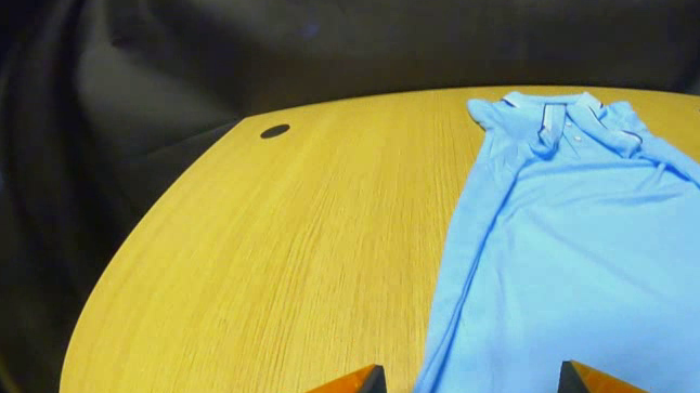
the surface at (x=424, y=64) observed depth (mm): 599
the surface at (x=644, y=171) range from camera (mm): 266
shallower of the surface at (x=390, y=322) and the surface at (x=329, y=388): surface at (x=329, y=388)
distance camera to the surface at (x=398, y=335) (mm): 202
